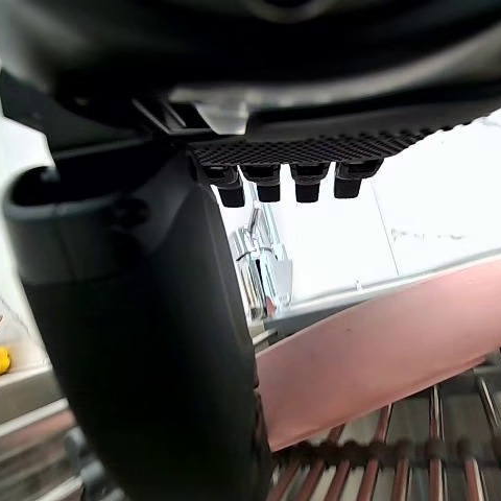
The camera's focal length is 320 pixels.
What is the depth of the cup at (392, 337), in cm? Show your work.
True size ≈ 3.8 cm
Edge pixels: (375, 297), (415, 391)
Size in the image = √((415 - 375)² + (391 - 297)²) = 102 px
Depth = focal length · true size / size in the image = 320 · 3.8 / 102 = 11.9 cm
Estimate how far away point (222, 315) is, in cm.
6.6
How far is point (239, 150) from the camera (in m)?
0.07
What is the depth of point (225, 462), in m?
0.07
